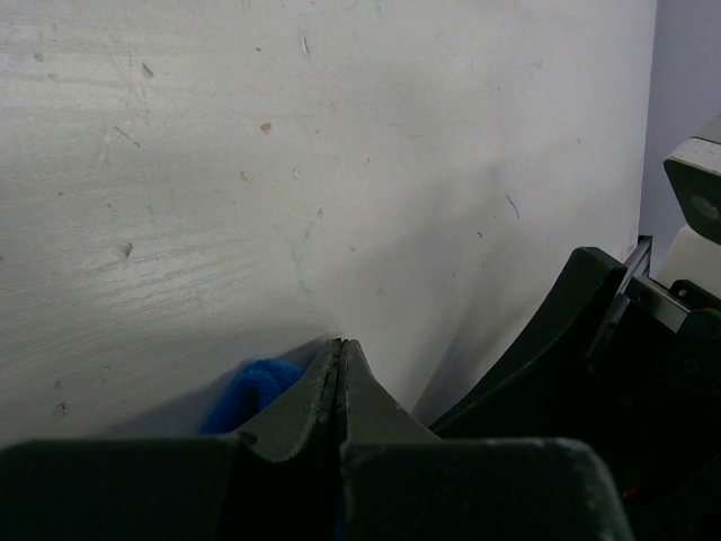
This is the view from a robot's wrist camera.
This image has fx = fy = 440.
Between the surface at [355, 200] and the surface at [671, 53], which is nearer the lens?
=> surface at [355, 200]
What is the Euclidean distance between the surface at [482, 54] and the surface at [447, 41]? [centimeters] Number only.
=> 3
What's the spatial distance between the surface at [242, 287] and the surface at [216, 83]? [centimeters] Number only.
=> 5
Find the depth of the surface at [141, 105]. [centimeters] Number only.
=> 10
Judging by depth only, is the surface at [447, 41] nearer to the viewer than the surface at [216, 83]? Answer yes or no.
=> no
Which one's nearer, the surface at [482, 54] or the surface at [242, 287]?
=> surface at [242, 287]
Measure how far the surface at [355, 200] and the surface at [141, 105] are from each other. [centimeters] Number only.
=> 7
